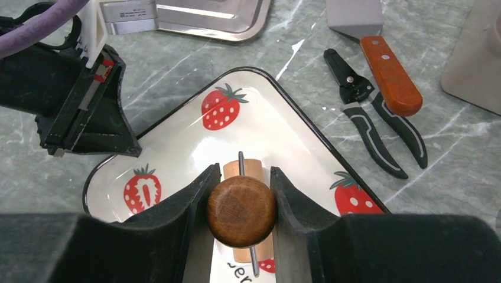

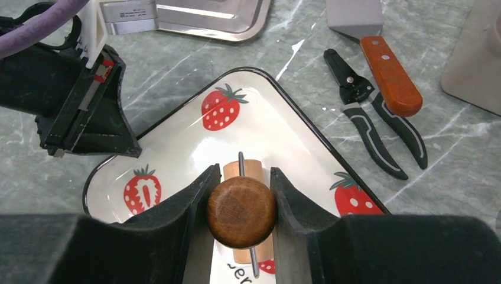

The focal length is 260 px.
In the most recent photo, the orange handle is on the right.
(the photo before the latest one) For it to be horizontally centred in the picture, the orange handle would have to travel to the left.
